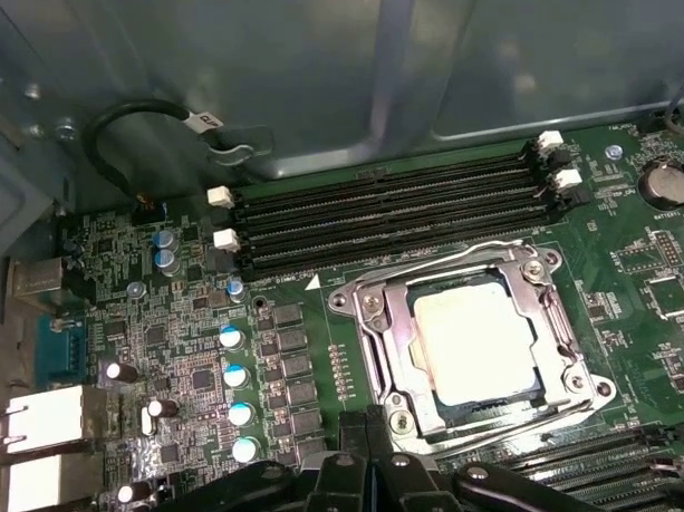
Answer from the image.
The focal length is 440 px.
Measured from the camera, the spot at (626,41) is 7 inches away.
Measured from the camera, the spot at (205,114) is 6 inches away.
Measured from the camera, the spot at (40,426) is 5 inches away.
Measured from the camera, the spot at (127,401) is 7 inches away.
